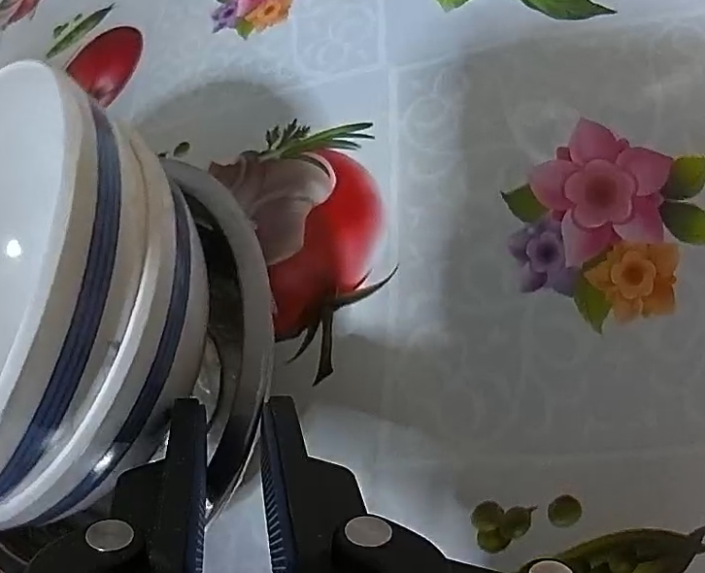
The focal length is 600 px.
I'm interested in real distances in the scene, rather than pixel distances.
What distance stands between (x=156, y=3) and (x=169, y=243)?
223mm

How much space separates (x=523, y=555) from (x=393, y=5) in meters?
0.180

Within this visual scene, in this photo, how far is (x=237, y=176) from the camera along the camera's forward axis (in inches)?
7.92

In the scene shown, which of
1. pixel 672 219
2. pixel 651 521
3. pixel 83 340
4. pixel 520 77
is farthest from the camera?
pixel 520 77

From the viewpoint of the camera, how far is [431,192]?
0.168 metres

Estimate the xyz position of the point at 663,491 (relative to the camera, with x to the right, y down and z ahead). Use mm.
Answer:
(72, 45, 116)

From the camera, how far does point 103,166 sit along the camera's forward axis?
96mm

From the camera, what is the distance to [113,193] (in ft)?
0.317

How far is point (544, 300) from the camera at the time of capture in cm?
14.4

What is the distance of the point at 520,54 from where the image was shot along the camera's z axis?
0.561ft

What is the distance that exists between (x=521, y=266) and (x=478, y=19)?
8.8cm

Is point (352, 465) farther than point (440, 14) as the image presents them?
No

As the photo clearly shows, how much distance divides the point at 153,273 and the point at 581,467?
102 millimetres

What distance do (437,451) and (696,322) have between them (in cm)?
7.0

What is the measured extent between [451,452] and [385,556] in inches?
2.66

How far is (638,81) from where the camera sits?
5.96 inches

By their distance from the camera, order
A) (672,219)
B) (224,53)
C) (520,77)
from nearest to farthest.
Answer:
(672,219)
(520,77)
(224,53)

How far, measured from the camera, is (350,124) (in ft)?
0.619

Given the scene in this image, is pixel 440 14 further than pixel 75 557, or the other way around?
pixel 440 14

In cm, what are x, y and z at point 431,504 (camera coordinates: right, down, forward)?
(2.1, 5.2, 13.7)

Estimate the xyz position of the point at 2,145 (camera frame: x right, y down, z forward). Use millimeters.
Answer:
(-89, -37, 131)

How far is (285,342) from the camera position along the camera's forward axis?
0.558 ft
